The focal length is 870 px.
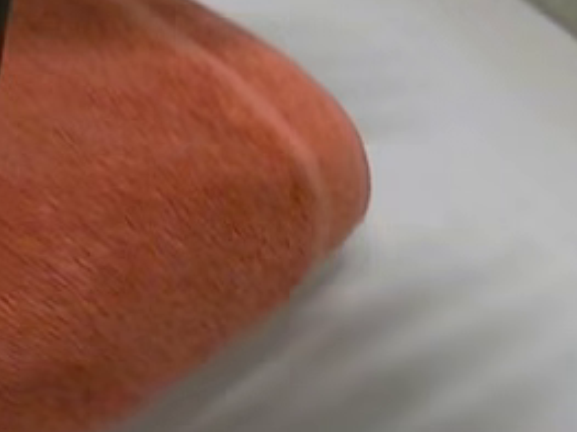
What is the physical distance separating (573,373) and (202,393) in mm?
143

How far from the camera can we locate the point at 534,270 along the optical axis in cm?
36.0

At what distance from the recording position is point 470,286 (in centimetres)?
33.4

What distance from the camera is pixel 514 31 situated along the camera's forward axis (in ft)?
2.023

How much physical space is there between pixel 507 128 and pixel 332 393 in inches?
9.68

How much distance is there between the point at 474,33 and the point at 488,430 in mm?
358

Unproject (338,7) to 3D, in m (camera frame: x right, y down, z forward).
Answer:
(0.029, -0.123, 0.503)

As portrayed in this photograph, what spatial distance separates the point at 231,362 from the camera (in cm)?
26.2

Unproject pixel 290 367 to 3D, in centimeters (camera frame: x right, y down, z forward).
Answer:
(0.2, 4.5, 26.9)

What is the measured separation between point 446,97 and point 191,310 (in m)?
0.283

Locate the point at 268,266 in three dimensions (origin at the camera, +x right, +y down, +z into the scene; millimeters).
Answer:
(-5, 13, 234)

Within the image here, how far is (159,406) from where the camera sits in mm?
242

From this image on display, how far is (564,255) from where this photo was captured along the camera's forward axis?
379mm

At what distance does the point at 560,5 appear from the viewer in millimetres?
685

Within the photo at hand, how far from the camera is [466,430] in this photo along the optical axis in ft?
0.900

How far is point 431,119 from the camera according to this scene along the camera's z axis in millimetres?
435

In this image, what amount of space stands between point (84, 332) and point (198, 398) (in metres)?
0.064

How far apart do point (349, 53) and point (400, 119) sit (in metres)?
0.059
